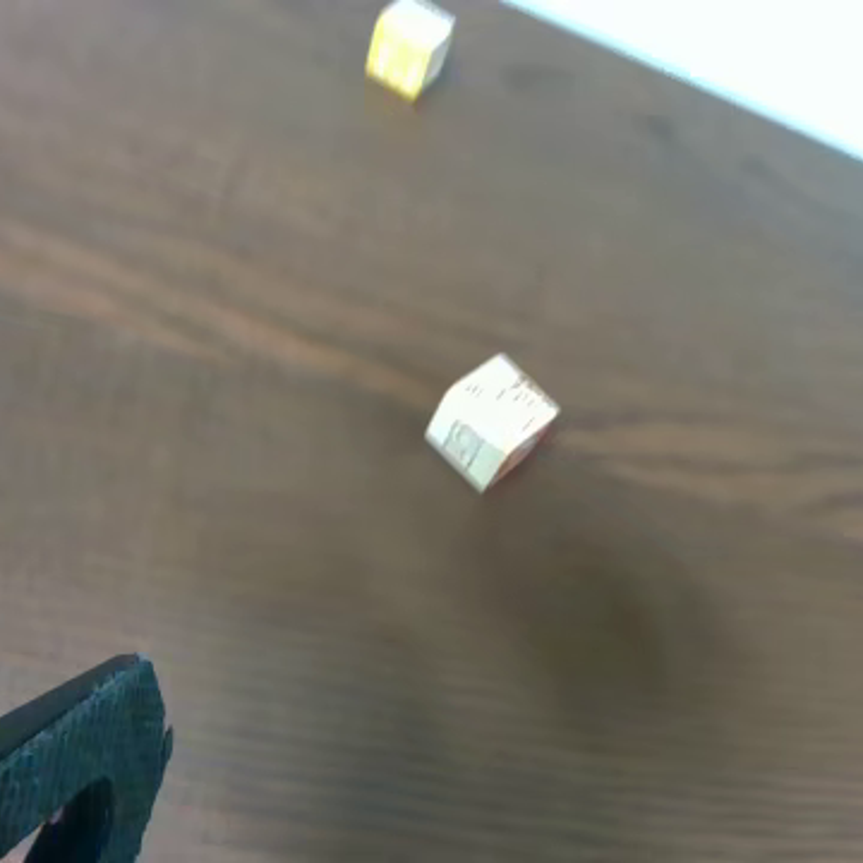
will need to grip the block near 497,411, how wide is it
About 4.1 cm, judging by the image.
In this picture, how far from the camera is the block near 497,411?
The block near 497,411 sits about 26.5 cm away.
